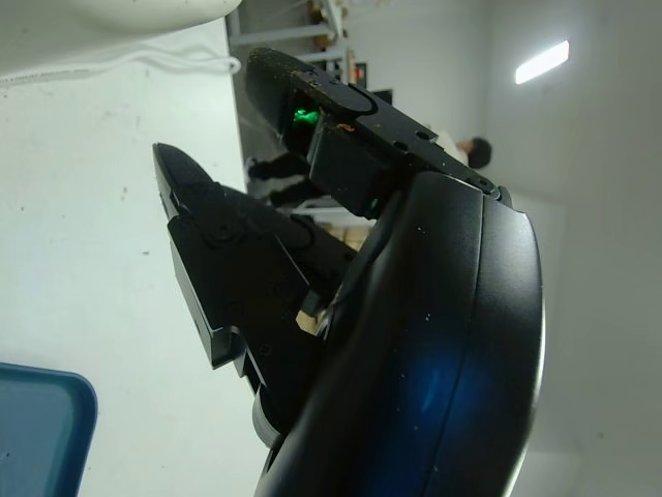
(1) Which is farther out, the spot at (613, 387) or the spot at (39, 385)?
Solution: the spot at (613, 387)
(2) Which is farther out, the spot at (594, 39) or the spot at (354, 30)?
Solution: the spot at (354, 30)
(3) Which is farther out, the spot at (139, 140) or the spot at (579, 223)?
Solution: the spot at (579, 223)
